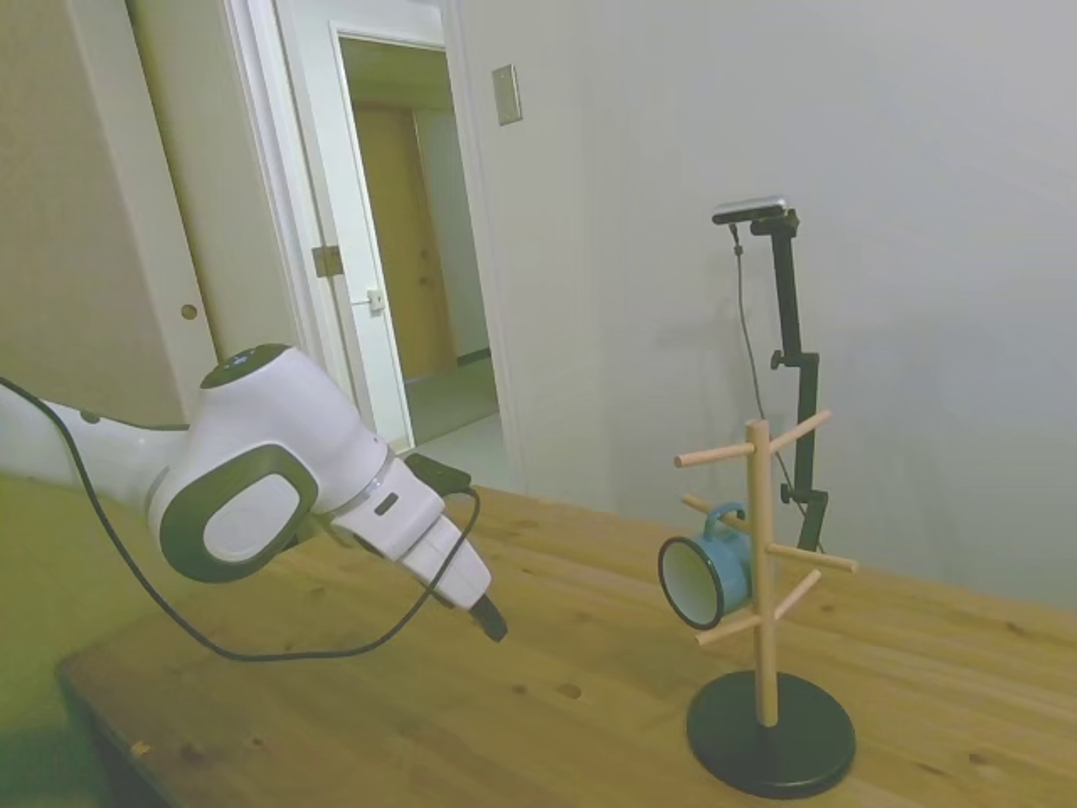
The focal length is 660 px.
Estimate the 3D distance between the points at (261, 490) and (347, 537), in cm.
10.5
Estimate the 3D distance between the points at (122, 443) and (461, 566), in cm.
28.6
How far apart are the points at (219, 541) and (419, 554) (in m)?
0.146
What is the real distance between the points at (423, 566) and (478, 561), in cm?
4.9
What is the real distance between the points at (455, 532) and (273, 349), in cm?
20.2
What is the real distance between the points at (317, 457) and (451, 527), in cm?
12.0
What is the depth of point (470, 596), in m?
0.550
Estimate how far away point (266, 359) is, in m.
0.490
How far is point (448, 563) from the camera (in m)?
0.536
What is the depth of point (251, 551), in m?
0.473
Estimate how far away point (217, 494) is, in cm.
45.6
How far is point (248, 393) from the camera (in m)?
0.479
